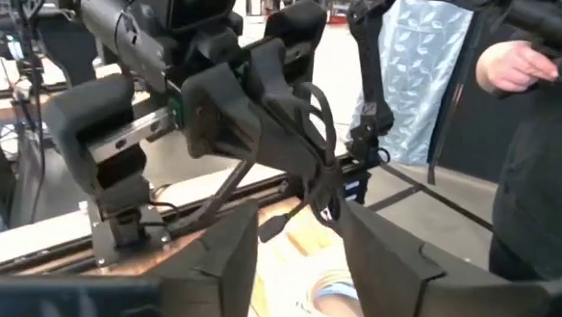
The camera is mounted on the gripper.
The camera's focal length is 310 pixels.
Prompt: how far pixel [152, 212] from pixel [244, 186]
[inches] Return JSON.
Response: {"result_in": 8.6}

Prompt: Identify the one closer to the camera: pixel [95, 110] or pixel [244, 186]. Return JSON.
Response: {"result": "pixel [95, 110]"}

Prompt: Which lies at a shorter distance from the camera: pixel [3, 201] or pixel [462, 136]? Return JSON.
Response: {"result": "pixel [3, 201]"}

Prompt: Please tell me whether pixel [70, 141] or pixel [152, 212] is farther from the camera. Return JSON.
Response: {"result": "pixel [152, 212]"}

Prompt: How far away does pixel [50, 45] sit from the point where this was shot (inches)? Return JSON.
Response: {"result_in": 16.5}

